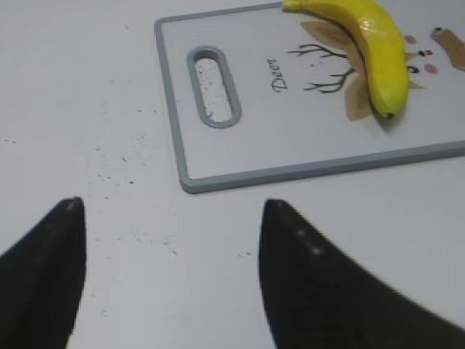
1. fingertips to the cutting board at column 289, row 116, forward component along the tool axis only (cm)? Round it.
28 centimetres along the approach axis.
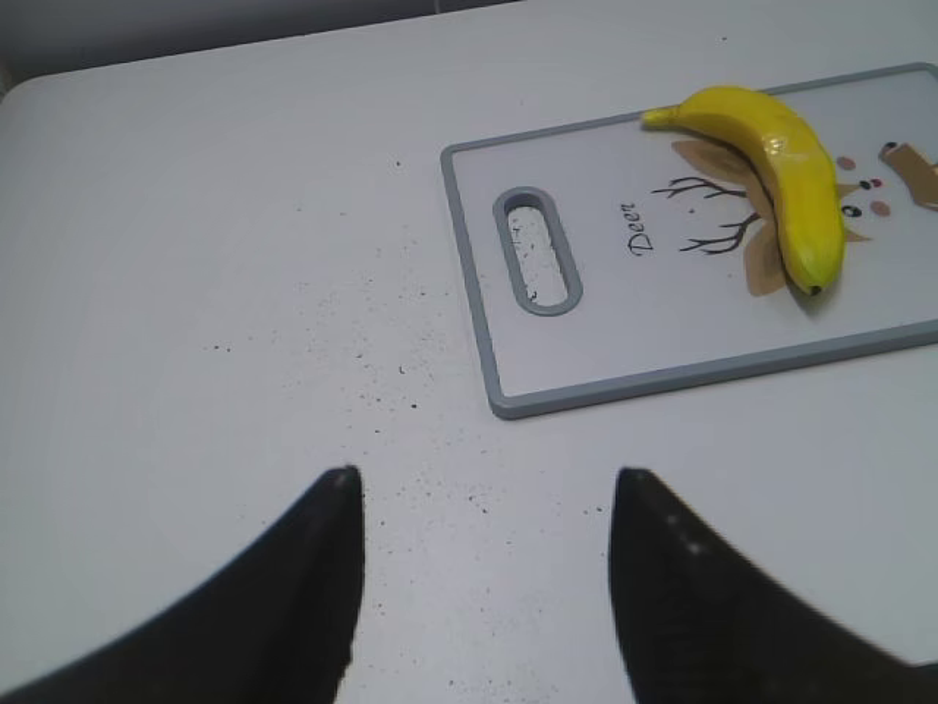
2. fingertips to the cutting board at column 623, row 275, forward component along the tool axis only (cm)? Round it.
30 centimetres along the approach axis.
